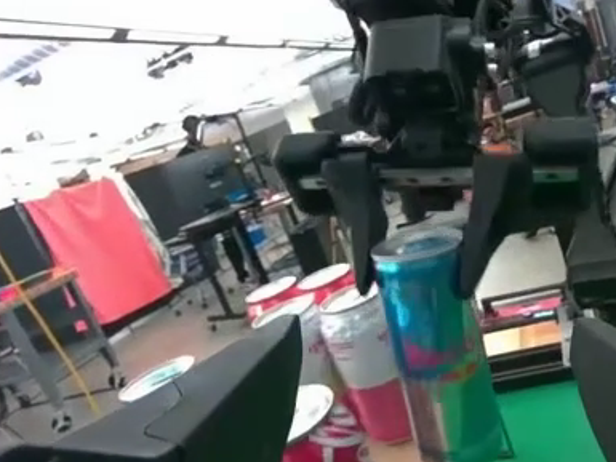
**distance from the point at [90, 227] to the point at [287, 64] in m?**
2.50 m

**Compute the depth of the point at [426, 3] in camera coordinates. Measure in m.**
0.31 m

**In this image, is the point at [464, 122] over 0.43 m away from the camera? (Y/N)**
N

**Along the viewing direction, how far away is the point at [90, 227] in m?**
5.04 m

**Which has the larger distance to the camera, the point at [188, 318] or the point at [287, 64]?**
The point at [287, 64]

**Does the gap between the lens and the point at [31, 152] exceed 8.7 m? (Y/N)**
N

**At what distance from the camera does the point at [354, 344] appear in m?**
0.38 m

